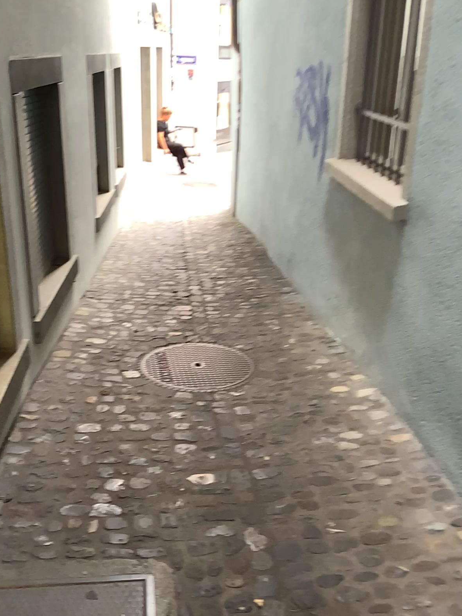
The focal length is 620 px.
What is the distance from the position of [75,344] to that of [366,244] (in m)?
1.88

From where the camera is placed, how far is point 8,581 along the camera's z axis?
2.02 metres

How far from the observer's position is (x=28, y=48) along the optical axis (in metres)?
3.11

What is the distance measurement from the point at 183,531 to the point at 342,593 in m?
0.61

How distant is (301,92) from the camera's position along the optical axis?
493cm

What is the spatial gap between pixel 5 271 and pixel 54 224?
1.35 metres

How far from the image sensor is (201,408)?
3244mm

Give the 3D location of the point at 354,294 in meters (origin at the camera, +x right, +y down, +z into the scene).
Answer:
(0.76, -0.08, 3.84)

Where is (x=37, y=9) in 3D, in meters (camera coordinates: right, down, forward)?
(-1.03, -1.59, 3.28)

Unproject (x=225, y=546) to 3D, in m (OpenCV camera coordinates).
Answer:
(-0.02, 0.86, 2.25)

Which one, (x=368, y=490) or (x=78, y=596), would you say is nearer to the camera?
(x=78, y=596)

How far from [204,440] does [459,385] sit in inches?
46.0

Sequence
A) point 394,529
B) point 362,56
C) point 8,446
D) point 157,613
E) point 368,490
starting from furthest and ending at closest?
point 362,56, point 8,446, point 368,490, point 394,529, point 157,613

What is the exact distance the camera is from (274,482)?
2.64 metres

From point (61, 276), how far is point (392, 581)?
9.62 ft

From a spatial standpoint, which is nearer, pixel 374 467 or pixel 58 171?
pixel 374 467

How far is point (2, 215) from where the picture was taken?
2.76m

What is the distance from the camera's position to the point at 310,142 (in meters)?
4.77

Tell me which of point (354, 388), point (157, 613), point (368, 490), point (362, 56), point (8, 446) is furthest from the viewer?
point (362, 56)

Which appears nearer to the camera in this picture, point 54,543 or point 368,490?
point 54,543

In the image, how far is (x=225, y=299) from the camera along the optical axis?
4871 mm

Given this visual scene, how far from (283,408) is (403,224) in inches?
44.0

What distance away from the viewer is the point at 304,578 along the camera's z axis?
6.95 ft
